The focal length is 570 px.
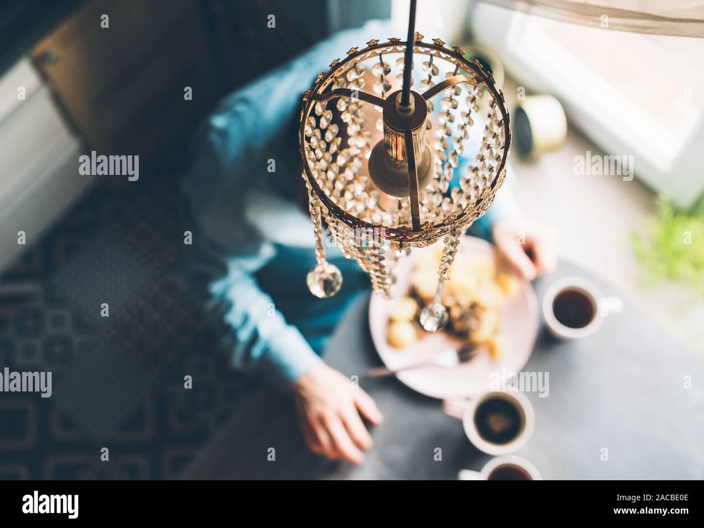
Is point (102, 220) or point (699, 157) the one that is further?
point (102, 220)

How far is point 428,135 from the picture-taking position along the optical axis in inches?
33.8

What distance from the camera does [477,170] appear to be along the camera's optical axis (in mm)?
656

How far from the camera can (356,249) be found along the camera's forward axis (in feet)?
2.12

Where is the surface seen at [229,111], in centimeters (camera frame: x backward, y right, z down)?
(-130, -28, -35)

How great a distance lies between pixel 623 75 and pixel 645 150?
236mm

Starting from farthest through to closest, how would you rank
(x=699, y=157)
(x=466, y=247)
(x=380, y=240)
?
(x=699, y=157) → (x=466, y=247) → (x=380, y=240)

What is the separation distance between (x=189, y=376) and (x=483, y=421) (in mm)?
1229

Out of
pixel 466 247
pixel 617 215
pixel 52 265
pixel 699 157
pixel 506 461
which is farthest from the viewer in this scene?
pixel 52 265

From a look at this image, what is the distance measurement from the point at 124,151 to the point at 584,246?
165cm

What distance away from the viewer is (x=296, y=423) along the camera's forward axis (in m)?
1.21

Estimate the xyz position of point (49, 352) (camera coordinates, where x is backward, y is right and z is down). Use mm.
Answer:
(-2077, -1101, 322)

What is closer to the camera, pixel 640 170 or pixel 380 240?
pixel 380 240

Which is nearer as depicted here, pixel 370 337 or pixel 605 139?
pixel 370 337

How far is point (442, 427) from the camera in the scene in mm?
1196

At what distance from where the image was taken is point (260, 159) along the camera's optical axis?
4.15 ft

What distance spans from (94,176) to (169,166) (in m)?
0.28

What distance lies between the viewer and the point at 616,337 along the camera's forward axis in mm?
1237

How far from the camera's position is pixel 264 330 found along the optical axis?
138 centimetres

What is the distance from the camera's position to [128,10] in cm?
170

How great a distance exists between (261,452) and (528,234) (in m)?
0.78

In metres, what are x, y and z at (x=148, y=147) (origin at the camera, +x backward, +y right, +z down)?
(-2.18, -0.78, -0.45)

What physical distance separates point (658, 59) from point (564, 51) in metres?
0.29
